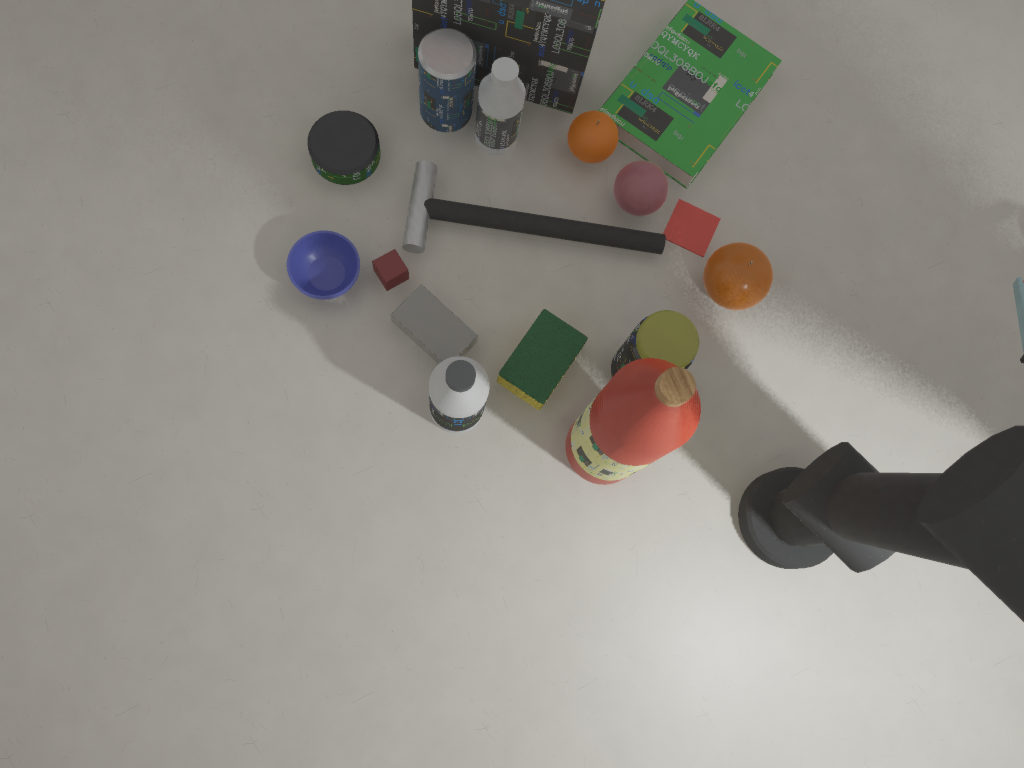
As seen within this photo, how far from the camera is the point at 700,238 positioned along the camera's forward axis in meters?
1.053

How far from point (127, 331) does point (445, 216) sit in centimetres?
38.9

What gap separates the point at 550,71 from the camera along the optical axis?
1007mm

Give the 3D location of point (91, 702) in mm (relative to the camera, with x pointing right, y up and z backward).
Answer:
(-434, -329, -868)

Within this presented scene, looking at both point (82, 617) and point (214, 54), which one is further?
point (214, 54)

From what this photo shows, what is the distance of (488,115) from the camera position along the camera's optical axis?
97.6 centimetres

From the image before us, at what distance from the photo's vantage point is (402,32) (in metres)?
1.086

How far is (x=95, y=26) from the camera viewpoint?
3.439 ft

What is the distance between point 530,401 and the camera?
3.179ft

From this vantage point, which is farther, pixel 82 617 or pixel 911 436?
pixel 911 436

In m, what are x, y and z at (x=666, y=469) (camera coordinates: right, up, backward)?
(0.180, -0.100, -0.982)

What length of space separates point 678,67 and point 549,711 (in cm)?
79.5

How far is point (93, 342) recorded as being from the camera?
95.6cm

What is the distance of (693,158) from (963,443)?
1.572 feet

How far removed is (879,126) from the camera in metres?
1.118

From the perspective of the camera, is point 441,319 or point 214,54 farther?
point 214,54

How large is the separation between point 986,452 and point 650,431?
0.265 meters

